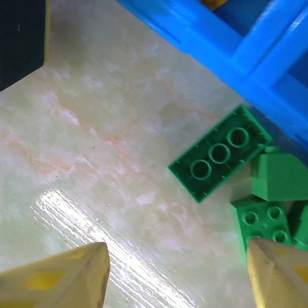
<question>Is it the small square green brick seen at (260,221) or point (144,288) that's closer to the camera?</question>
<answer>small square green brick seen at (260,221)</answer>
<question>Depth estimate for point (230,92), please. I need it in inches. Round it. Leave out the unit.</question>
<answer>7</answer>
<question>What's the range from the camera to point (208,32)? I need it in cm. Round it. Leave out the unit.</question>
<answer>13</answer>
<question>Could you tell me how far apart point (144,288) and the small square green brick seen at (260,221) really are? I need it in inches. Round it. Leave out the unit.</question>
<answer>4</answer>
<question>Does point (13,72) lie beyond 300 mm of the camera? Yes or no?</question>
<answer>No.</answer>
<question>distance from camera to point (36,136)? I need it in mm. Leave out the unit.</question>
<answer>194</answer>
